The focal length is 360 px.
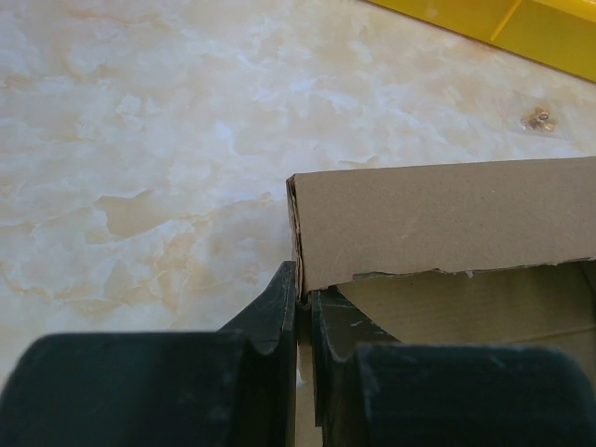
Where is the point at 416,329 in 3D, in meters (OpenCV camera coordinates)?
(0.062, 0.057, 0.198)

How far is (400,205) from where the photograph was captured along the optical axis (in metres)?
0.13

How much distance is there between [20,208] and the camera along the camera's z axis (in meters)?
0.20

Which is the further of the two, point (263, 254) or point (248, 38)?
point (248, 38)

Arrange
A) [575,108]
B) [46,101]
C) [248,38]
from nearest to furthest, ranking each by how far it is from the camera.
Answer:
1. [46,101]
2. [248,38]
3. [575,108]

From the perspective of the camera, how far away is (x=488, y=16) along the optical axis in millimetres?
287

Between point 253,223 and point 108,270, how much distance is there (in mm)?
83

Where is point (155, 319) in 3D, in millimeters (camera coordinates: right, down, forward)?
(-77, 50, 189)

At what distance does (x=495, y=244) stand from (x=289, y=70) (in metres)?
0.21

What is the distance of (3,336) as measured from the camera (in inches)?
6.93

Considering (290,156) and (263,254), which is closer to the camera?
(263,254)

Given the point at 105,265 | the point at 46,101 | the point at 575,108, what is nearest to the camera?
the point at 105,265

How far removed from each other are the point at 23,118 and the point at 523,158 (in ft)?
1.12

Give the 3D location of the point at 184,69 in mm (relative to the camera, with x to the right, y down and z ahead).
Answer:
(-84, -110, 257)

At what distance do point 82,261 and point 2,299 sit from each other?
0.131 ft

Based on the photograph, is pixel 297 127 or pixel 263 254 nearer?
pixel 263 254

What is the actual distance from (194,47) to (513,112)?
0.25 m

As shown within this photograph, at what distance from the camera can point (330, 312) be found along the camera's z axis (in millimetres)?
91

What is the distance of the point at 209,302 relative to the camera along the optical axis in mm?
196

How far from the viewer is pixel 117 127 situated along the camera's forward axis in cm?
23.1

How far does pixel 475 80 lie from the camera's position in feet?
0.97

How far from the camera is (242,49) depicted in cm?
27.2
